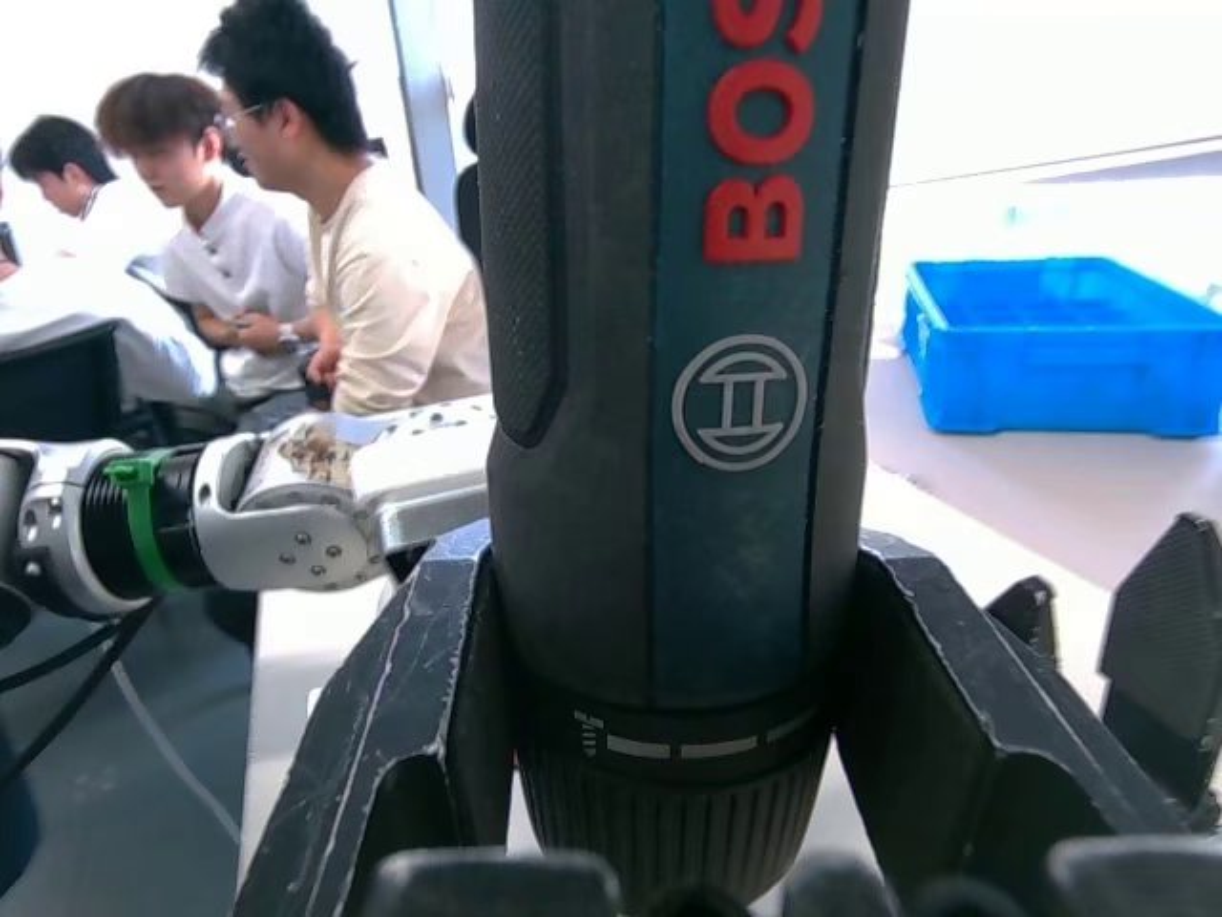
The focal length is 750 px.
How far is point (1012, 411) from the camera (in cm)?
52.2
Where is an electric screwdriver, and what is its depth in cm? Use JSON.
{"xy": [684, 157], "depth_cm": 5.5}
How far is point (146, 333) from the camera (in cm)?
113.8
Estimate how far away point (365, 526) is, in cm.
27.7
